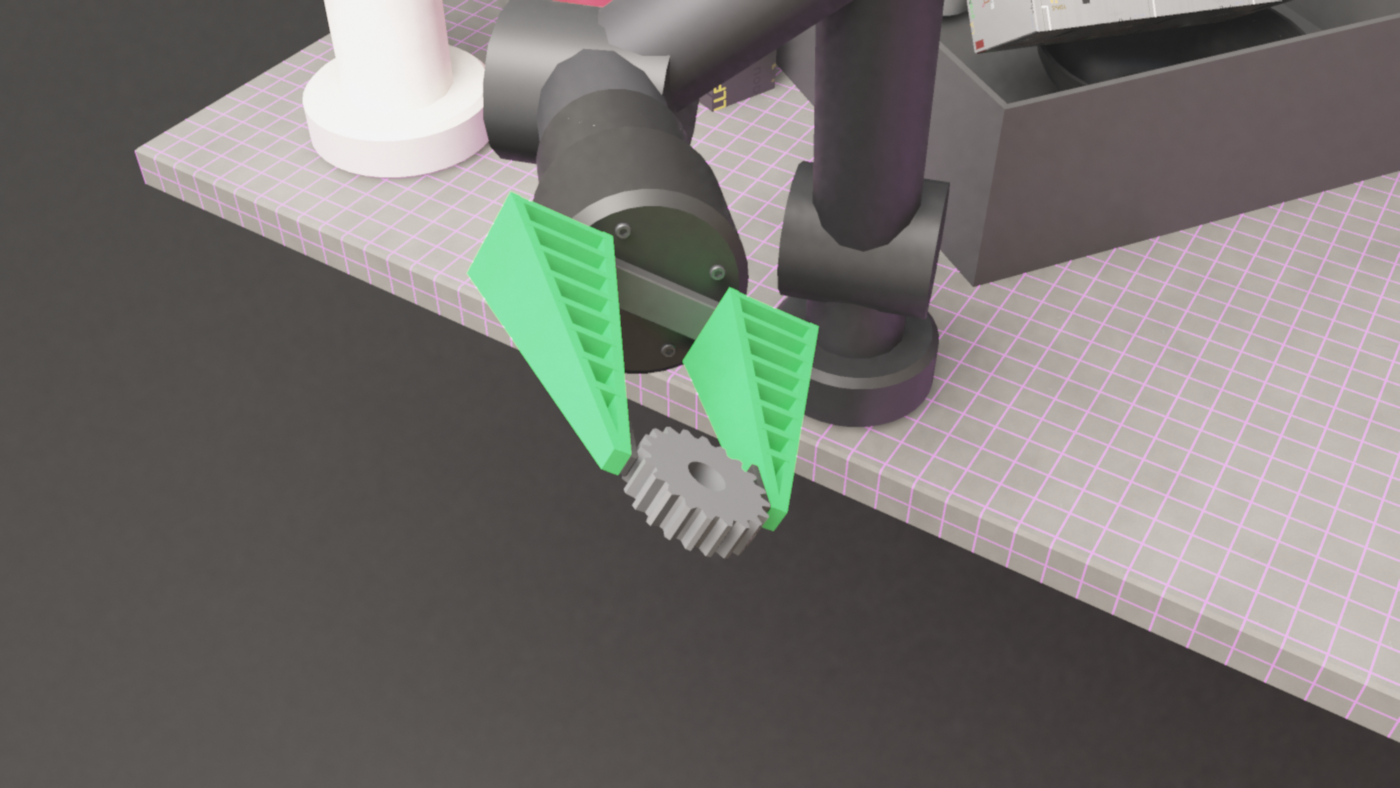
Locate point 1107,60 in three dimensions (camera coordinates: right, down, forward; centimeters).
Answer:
(29.0, -23.7, 97.4)

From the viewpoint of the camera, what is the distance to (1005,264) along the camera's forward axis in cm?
80.1

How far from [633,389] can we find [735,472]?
16.31 inches

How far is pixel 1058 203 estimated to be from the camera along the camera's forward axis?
78.4cm

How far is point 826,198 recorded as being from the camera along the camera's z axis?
0.64 meters

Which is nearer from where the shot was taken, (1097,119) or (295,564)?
(1097,119)

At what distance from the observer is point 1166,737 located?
1573 millimetres

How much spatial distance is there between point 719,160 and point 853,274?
0.872ft

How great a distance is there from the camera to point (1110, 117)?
755mm

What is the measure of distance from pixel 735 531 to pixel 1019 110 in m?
0.46

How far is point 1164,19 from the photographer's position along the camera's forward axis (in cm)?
88.4

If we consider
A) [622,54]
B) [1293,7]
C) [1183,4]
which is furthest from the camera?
[1293,7]

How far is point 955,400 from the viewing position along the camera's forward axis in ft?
2.40

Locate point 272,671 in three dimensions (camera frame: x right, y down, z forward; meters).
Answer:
(-0.511, 0.332, 1.636)

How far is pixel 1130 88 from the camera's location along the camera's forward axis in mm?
747

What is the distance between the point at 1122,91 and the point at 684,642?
3.490ft

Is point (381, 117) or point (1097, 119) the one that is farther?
point (381, 117)

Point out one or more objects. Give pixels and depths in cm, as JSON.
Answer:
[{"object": "gear", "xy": [696, 493], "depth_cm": 33.6}]
